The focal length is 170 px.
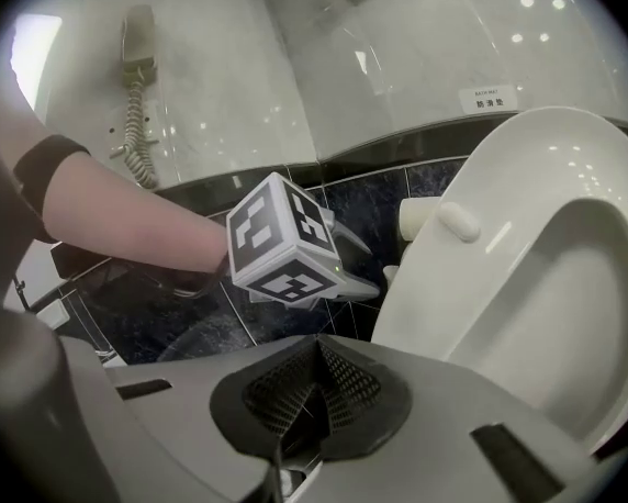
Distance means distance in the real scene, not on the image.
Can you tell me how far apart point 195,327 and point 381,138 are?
0.519 meters

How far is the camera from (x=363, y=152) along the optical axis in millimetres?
327

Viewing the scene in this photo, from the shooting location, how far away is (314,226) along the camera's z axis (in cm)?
13.7

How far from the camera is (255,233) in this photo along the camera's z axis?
4.87 inches

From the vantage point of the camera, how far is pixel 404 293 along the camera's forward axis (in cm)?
13.6

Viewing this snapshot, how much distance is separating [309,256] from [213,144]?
306 mm

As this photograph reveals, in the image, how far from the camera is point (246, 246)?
127mm

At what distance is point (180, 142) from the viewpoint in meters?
0.208

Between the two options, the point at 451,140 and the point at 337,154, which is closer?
the point at 451,140

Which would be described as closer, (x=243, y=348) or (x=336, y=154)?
(x=243, y=348)

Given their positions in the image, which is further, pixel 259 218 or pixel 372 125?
pixel 372 125

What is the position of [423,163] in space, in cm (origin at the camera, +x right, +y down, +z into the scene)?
(20.8, -16.8, 25.8)

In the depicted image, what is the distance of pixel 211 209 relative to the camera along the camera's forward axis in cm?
26.3

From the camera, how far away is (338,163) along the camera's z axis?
38.3cm

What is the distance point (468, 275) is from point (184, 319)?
38.2 centimetres

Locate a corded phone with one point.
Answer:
[134,47]

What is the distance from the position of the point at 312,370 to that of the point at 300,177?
1.282 feet

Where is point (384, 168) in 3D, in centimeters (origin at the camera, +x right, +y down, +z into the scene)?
(15.1, -17.7, 31.5)
